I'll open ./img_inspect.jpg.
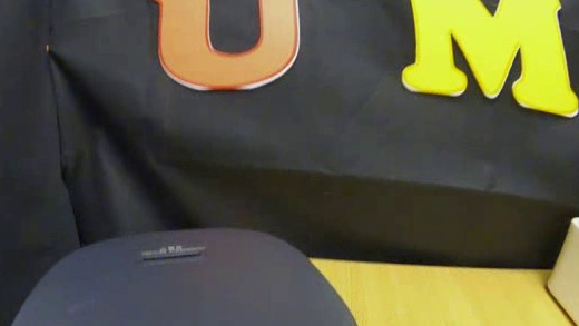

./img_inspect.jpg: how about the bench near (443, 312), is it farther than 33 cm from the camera Yep
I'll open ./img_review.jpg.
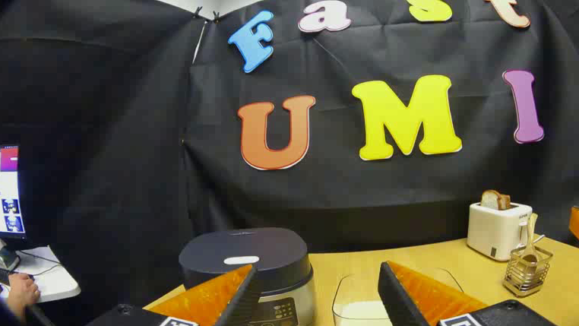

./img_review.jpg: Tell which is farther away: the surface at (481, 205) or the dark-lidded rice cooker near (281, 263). surface at (481, 205)
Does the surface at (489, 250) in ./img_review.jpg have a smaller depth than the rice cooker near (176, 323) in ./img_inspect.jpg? Nope
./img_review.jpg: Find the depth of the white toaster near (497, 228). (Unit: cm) 39.3
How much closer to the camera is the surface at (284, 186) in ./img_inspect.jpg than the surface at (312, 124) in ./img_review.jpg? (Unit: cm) 18.8
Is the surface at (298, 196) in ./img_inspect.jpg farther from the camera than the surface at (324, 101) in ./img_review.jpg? Nope
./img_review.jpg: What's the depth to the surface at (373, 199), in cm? 69.5
